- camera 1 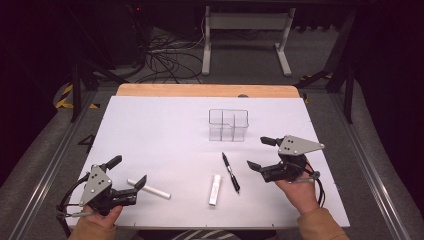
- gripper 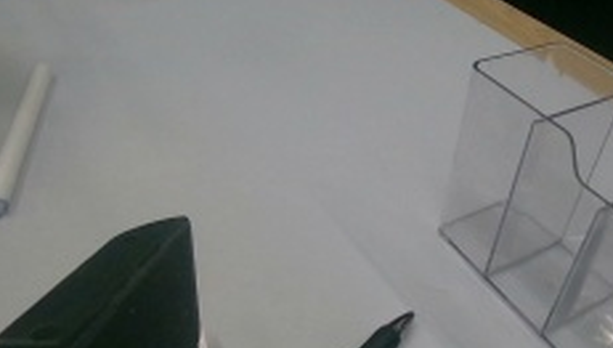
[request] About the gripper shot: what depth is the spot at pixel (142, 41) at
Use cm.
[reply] 48.0 centimeters.
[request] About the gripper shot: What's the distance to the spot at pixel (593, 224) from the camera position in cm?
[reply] 20.7 centimeters.
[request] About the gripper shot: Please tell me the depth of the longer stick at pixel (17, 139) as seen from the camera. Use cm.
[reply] 35.7 centimeters.
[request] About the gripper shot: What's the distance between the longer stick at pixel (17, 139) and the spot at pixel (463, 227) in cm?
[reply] 26.3 centimeters.
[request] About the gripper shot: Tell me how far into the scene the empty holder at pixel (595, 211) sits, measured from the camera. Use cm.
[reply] 20.8 centimeters.
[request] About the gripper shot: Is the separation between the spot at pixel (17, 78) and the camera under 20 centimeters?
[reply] No.
